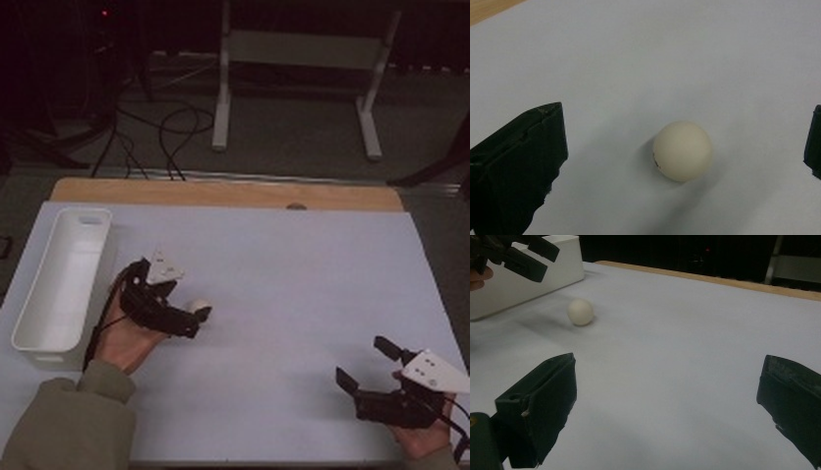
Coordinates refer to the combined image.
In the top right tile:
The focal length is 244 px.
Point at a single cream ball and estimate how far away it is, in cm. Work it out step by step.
Location: (682, 151)
Edges: (682, 122), (682, 182)
Size in pixels = 182 - 122 = 60 px
Physical size: about 3.9 cm
Distance = focal length * physical size / size in pixels = 244 * 3.9 / 60 = 15.9 cm
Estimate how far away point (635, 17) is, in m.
0.270
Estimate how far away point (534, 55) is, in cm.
24.0
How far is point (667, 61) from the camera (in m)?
0.235
